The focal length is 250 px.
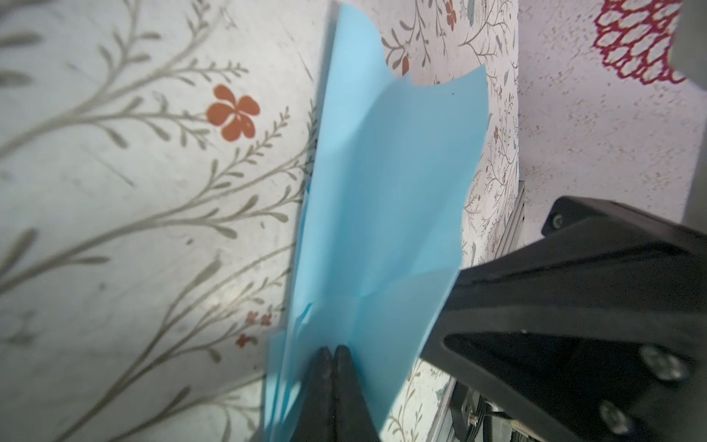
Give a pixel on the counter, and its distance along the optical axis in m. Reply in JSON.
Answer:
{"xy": [114, 199], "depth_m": 0.051}

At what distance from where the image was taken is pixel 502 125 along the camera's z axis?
0.305 metres

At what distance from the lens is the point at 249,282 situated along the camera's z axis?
0.243 feet

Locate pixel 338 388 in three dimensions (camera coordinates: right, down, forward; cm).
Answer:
(0.2, 4.6, 7.1)

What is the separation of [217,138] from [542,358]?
0.129 m

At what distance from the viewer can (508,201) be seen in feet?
1.212

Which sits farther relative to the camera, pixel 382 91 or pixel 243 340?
pixel 382 91

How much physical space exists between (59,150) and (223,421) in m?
0.074

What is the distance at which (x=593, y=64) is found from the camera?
1.142ft

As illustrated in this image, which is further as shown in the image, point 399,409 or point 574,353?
point 399,409

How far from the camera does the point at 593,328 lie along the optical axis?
0.204 feet

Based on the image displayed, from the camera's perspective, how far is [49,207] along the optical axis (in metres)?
0.045

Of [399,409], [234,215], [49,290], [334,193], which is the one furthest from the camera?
[399,409]

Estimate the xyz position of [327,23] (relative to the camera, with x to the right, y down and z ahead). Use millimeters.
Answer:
(-2, -66, 89)

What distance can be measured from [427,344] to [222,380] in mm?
62

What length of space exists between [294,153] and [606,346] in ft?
0.355

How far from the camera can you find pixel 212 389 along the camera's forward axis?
0.068 meters

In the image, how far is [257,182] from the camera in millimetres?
74
